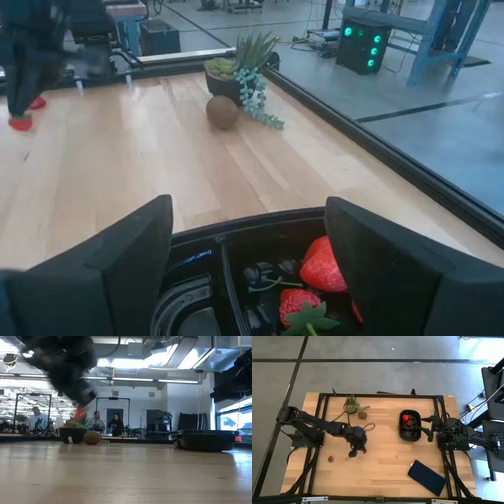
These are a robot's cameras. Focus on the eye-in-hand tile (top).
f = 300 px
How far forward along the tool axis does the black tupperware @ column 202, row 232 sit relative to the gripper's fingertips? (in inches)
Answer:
4.8 inches.
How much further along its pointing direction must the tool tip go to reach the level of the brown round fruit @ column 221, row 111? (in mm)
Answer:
393 millimetres.
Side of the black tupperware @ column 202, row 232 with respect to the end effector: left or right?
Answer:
Left.
